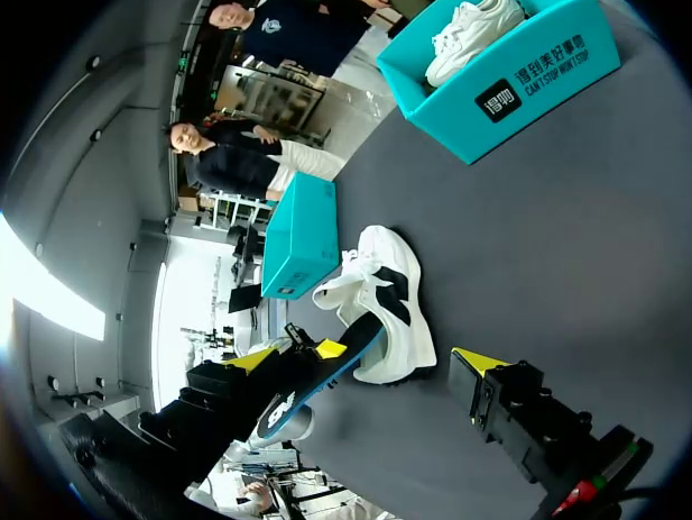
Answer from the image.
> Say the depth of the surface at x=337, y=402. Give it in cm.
54.6 cm
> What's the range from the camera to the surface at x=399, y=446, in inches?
13.2 in
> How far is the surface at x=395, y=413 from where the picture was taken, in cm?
36.7 cm
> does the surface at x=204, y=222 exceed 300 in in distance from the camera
no
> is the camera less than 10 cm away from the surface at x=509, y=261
no
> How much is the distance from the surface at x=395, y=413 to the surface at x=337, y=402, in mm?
233 mm
